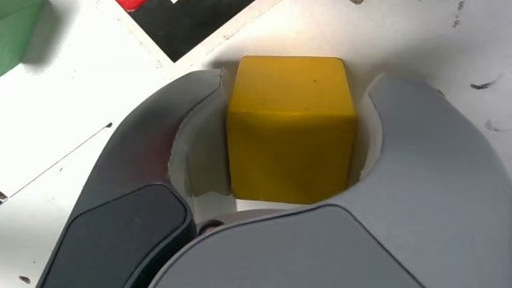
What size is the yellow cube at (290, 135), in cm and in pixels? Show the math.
Physical span ≈ 5.4 cm
Opposite edges: (290, 202), (292, 57)
Apparent span = √((292 − 290)² + (202 − 57)²) = 145 px
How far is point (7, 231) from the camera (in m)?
0.247
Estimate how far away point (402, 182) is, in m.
0.065
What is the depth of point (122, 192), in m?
0.075
